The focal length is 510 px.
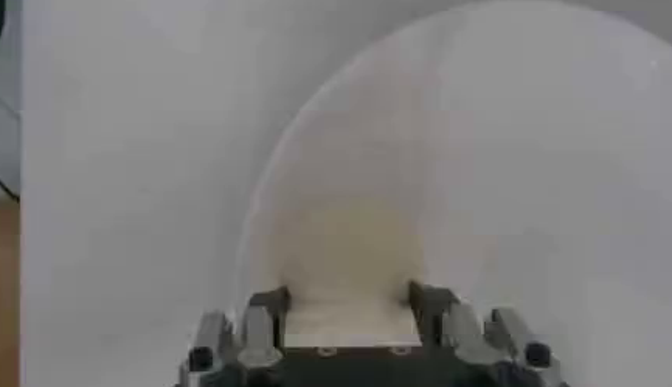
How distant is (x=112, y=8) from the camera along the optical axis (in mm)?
253

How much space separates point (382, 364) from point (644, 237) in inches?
8.86

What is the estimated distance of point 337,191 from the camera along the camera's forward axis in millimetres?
255

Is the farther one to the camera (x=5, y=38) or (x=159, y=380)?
(x=5, y=38)

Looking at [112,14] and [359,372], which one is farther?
[112,14]

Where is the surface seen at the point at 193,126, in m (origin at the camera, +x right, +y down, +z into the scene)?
(-0.073, -0.034, 0.258)

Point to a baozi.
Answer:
(348,288)

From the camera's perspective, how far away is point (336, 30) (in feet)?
0.88

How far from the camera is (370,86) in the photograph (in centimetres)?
25.3

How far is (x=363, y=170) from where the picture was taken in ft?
0.85

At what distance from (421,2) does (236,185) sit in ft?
0.46

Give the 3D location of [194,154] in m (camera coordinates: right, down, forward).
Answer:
(-0.072, -0.020, 0.257)

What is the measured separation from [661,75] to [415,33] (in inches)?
5.38

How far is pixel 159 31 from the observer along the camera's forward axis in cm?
25.6

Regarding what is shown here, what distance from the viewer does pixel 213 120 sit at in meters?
0.26

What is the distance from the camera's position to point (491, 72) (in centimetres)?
26.4

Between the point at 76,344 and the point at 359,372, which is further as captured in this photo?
the point at 76,344

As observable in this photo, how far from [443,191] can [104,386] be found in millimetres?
197
